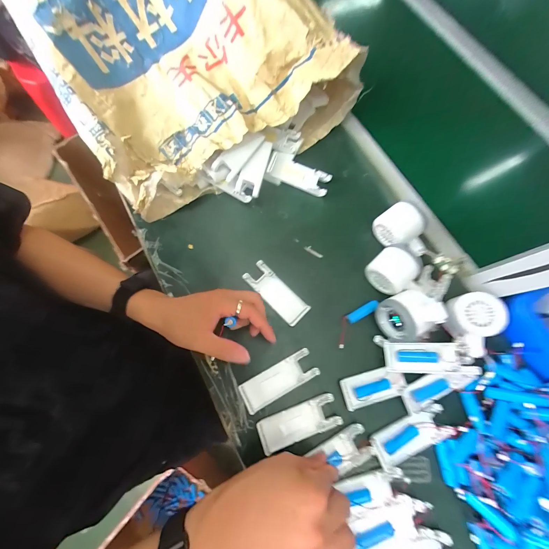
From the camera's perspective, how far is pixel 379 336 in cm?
36.5

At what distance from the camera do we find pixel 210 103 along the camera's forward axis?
1.401 feet

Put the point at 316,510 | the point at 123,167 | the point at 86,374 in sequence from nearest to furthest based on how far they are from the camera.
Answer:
the point at 316,510 < the point at 86,374 < the point at 123,167

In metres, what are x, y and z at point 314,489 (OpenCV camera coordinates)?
(0.038, 0.203, 0.241)

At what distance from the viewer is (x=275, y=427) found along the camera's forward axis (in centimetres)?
33.2

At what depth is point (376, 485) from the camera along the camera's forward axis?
316 mm

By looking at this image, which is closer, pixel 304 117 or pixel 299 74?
pixel 299 74

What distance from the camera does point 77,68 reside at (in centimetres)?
41.4

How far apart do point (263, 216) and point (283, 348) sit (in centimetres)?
21.2

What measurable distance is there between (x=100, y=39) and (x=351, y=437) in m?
0.74

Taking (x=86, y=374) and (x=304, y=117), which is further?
(x=304, y=117)

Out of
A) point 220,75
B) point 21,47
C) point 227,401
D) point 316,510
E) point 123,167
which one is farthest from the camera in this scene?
point 21,47

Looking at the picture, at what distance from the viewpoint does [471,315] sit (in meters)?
0.34

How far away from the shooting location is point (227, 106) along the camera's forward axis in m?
0.42

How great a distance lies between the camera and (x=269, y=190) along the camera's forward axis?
17.25 inches

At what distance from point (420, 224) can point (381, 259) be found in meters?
0.08

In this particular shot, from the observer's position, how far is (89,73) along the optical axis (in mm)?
426

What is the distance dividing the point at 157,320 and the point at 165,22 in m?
0.54

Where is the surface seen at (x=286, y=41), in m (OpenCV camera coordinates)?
(0.020, -0.372, 0.408)

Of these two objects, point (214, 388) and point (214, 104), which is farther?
point (214, 104)

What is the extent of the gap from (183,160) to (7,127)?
6.223 ft

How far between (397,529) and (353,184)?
48.9 centimetres

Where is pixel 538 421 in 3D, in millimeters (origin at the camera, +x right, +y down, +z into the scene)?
(326, 182, 316)
